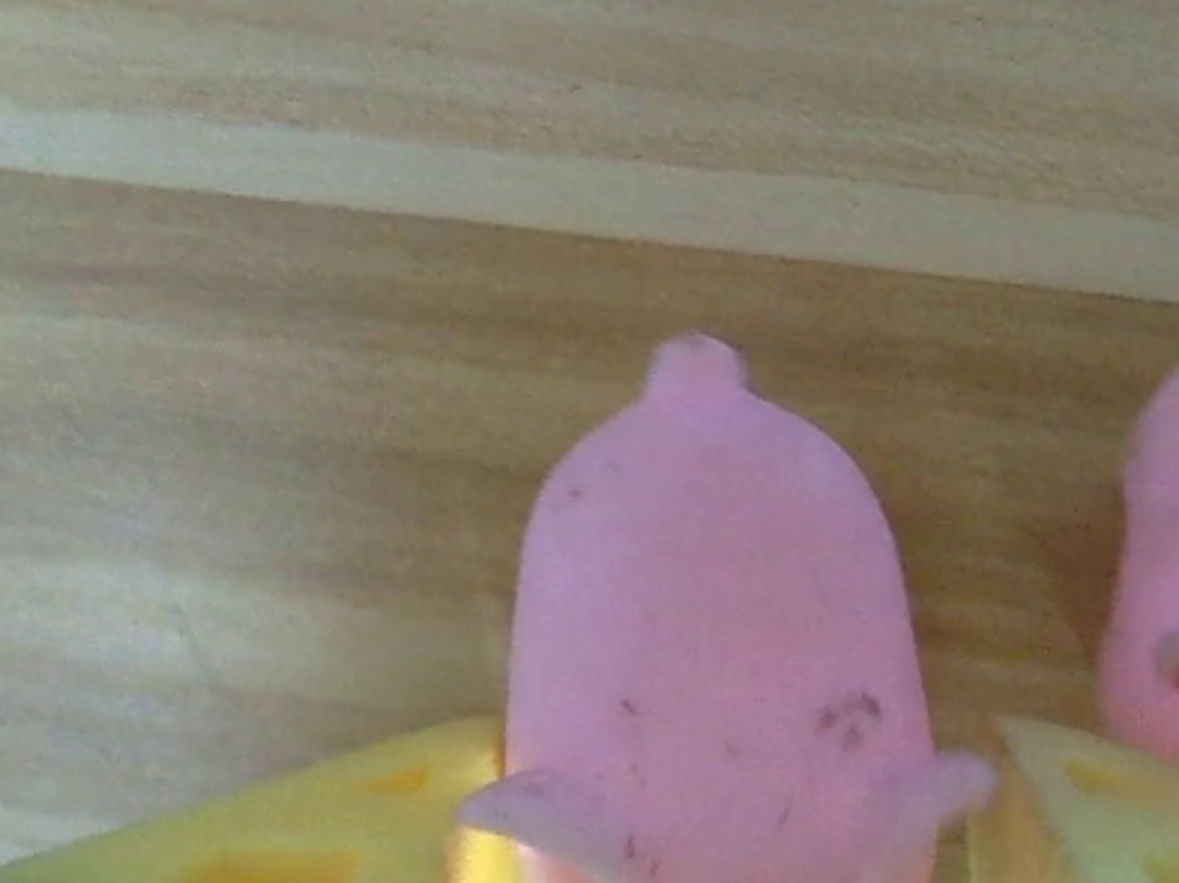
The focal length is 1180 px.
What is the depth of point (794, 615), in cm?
7.9
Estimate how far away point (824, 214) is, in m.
0.121
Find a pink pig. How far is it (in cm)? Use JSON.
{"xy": [725, 797], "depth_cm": 7.3}
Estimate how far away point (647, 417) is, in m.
0.091
